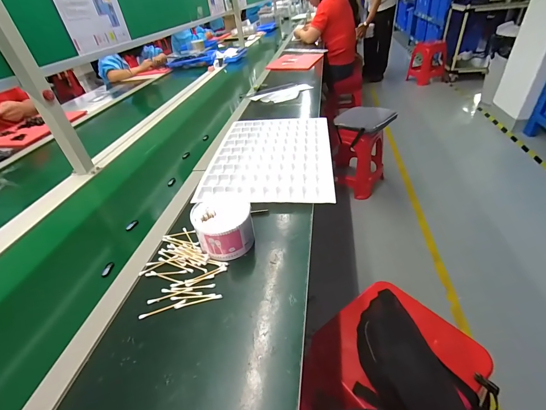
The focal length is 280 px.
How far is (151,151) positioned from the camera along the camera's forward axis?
3.981 ft

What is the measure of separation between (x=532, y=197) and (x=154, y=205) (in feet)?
7.30

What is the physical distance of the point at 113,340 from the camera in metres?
0.42

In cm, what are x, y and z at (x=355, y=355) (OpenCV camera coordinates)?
(18.5, 33.9, 63.7)

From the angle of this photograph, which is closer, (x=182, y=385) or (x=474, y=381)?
(x=182, y=385)

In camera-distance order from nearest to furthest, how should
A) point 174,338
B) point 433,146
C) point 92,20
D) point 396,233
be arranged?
point 174,338 < point 92,20 < point 396,233 < point 433,146

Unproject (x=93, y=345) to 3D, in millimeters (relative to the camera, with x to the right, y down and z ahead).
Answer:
(-265, 207, 417)

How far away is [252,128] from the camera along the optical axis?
38.09 inches

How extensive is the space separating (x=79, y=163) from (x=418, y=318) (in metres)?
1.01

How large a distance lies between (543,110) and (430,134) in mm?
723

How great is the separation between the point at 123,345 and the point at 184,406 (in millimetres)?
133

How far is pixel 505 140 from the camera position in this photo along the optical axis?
2.26 meters

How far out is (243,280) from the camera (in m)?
0.50

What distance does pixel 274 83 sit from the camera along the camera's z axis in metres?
1.72

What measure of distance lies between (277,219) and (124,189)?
2.410 feet

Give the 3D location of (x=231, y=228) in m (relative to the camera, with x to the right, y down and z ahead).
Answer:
(-0.072, 0.040, 0.487)

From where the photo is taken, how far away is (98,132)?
2.09 meters

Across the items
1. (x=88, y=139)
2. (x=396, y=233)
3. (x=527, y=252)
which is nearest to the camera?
(x=396, y=233)

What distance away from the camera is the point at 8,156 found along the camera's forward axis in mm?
1016

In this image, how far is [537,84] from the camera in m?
2.08

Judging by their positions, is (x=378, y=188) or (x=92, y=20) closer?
(x=92, y=20)

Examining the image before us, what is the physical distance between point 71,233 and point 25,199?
18.89 inches

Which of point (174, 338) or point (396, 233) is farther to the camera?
point (396, 233)
